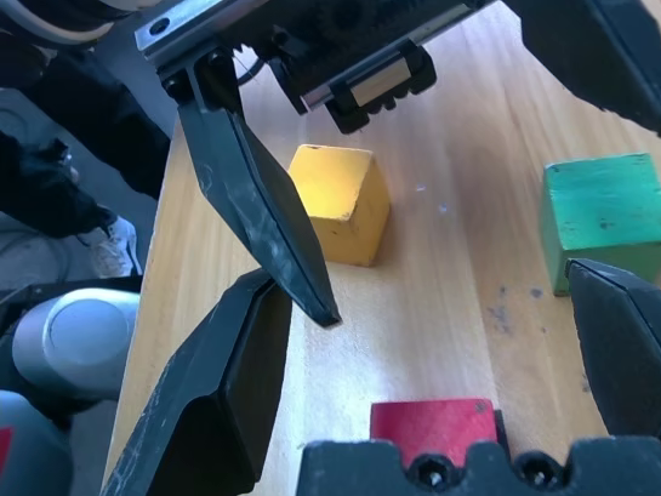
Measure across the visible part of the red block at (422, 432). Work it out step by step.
True size ≈ 4.0 cm
Opposite edges: (370, 432), (495, 432)
Size in the image = 495 - 370 = 125 px
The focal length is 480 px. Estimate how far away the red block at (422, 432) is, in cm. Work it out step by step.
Depth = focal length * true size / size in the image = 480 * 4.0 / 125 = 15.4 cm
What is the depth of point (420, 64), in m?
0.168
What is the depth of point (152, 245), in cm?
28.3
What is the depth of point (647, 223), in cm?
17.4
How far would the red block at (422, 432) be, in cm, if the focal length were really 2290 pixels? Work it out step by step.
Depth = focal length * true size / size in the image = 2290 * 4.0 / 125 = 73.3 cm
